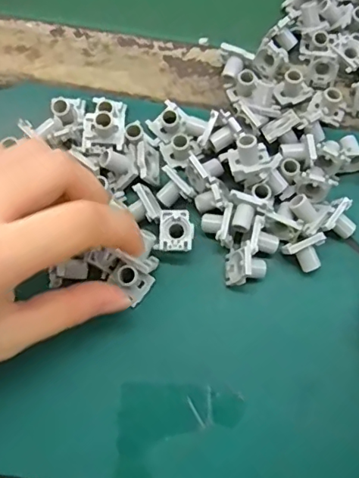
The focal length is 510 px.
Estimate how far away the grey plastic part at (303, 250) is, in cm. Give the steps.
Endpoints: (282, 253), (326, 237)
Real size ≈ 2.4 cm
Size in pixels = √((326 − 282)² + (253 − 237)²) = 47 px
Distance = focal length × real size / size in pixels = 510 × 2.4 / 47 = 26.0 cm
